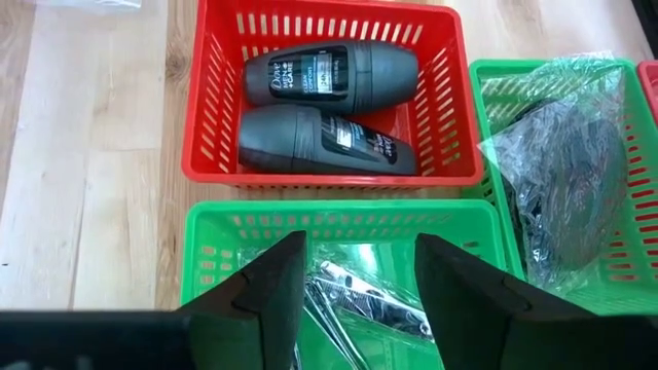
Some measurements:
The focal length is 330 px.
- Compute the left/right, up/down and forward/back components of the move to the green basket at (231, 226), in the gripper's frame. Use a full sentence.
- In the end effector's own frame, reaching the green basket at (231, 226) takes a move of 6.1 centimetres to the left, 2.4 centimetres down and 5.8 centimetres forward.
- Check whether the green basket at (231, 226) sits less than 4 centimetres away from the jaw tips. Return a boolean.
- false
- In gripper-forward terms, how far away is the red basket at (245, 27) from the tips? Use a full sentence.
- Projected onto the approach axis, the distance from the fingertips to the red basket at (245, 27) comes to 13.0 centimetres.
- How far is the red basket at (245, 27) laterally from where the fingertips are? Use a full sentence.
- Compared with the fingertips, the red basket at (245, 27) sits off to the side by 6.3 centimetres to the left.
